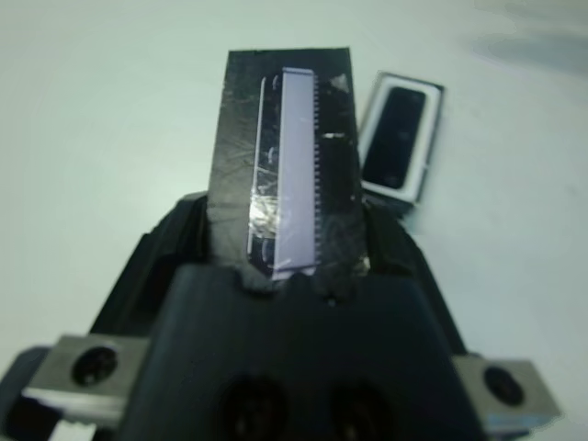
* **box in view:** yes
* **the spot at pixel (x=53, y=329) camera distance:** 16.5 centimetres
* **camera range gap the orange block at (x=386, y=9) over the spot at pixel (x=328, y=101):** not found
